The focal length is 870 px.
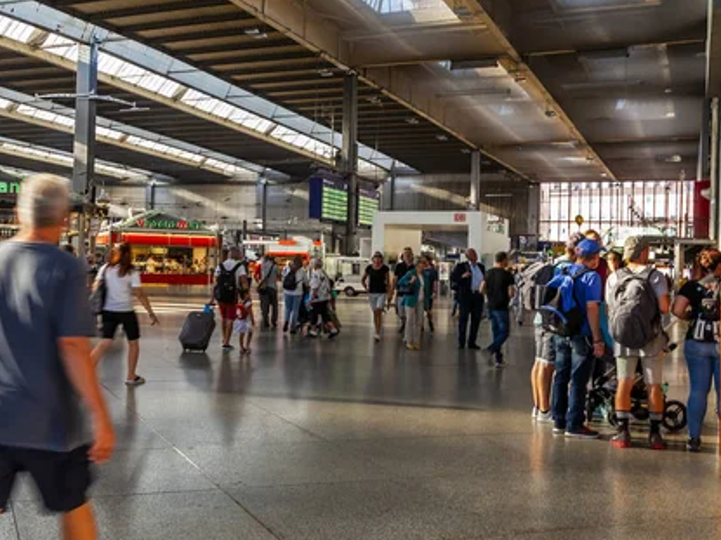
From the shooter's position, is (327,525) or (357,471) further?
(357,471)

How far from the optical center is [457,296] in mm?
15027

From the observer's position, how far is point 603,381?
788cm

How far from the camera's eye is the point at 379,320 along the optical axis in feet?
54.9

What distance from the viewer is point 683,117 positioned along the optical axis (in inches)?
1442

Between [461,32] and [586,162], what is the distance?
27861mm

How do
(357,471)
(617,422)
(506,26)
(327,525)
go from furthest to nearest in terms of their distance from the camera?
(506,26), (617,422), (357,471), (327,525)

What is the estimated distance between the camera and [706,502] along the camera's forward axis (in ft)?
16.8

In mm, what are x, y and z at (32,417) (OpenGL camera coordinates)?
(-1117, -502, -2973)

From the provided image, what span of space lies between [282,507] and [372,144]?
146 ft

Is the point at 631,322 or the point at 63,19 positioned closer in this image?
the point at 631,322

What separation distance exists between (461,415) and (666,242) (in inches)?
505

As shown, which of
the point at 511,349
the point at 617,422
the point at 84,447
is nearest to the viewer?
the point at 84,447

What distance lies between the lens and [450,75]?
32697 mm

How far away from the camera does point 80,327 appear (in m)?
3.00

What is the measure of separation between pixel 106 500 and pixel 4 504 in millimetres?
1950

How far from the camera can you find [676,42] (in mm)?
23386

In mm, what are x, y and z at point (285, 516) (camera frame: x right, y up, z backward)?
(-400, -1322, -4676)

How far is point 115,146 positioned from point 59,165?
27.4ft

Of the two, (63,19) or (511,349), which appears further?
(63,19)

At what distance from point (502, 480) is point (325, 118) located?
34248 millimetres

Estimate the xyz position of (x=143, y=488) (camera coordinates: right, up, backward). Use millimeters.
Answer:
(-1287, -1298, -5182)

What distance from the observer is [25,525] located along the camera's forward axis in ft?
14.7
